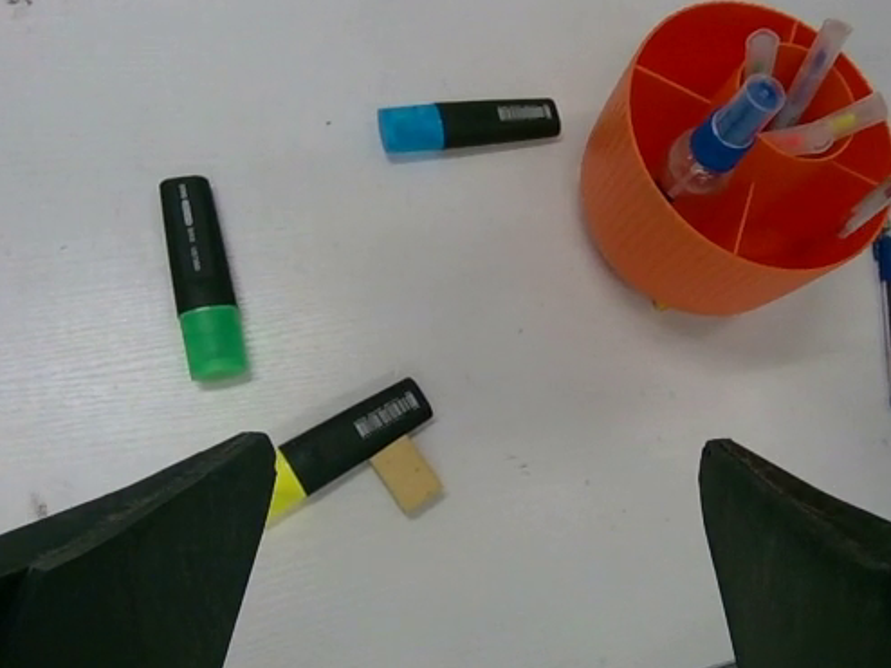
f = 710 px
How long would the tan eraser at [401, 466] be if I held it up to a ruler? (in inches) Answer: 1.3
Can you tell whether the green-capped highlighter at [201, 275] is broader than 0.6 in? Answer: yes
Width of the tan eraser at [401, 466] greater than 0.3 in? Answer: yes
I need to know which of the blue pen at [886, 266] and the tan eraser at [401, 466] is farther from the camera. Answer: blue pen
